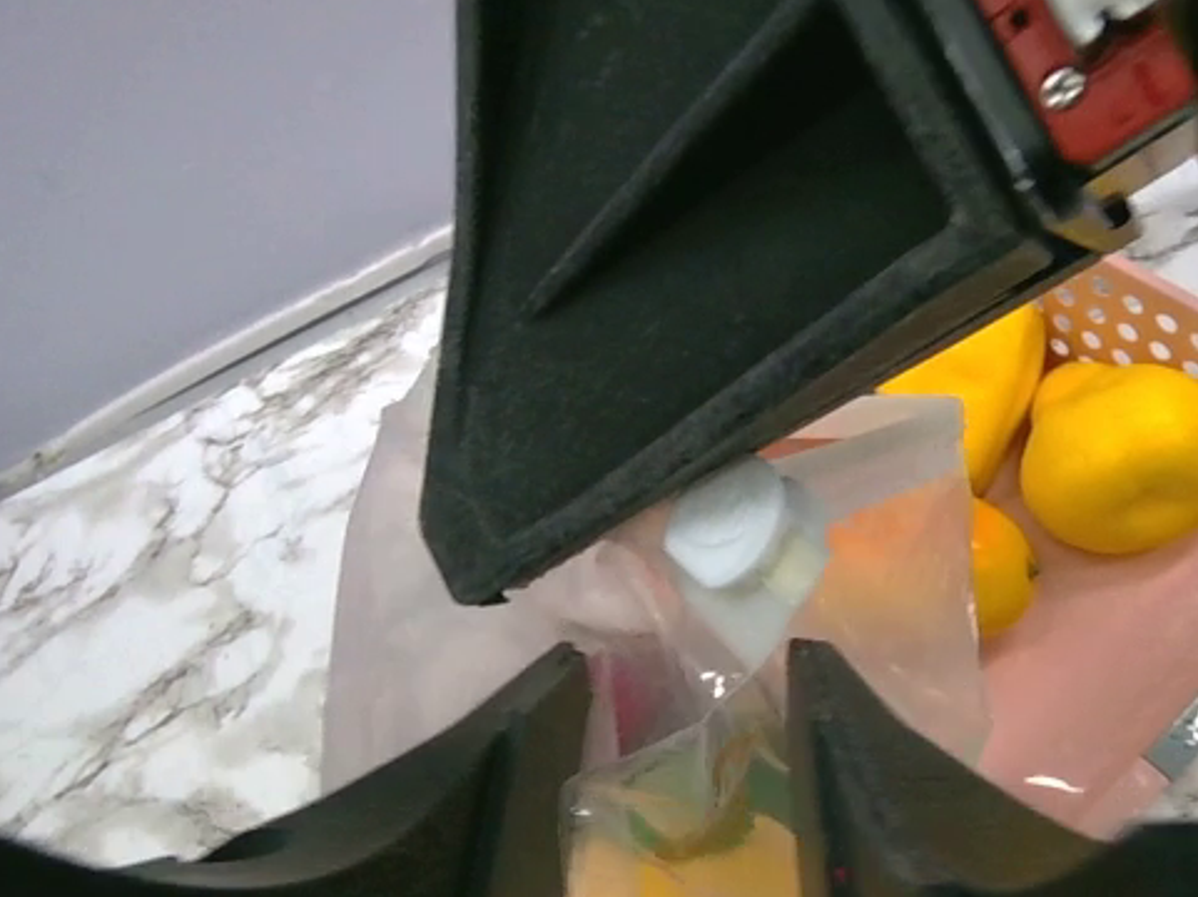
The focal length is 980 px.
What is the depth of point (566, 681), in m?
0.126
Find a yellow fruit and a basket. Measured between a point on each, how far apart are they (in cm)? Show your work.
Yellow fruit: pixel (1131, 447), depth ≈ 34.2 cm
Basket: pixel (1136, 654), depth ≈ 37.5 cm
Offset in the image plane ≈ 7.8 cm
Depth offset = 37.5 - 34.2 = 3.3 cm
Distance = √(offset in the image plane² + depth offset²) = √(7.8² + 3.3²) = 8.5 cm
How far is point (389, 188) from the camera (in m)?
0.566
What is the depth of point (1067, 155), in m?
0.067
